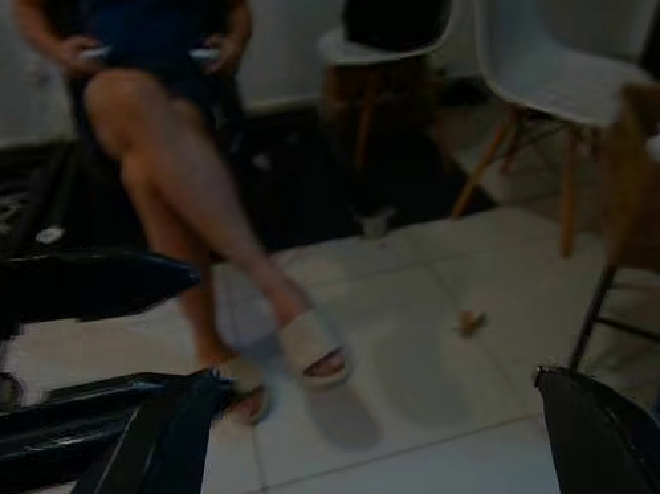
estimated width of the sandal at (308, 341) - 8.8 centimetres.
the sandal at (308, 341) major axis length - 13.0 centimetres.
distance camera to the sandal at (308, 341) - 91.5 centimetres.
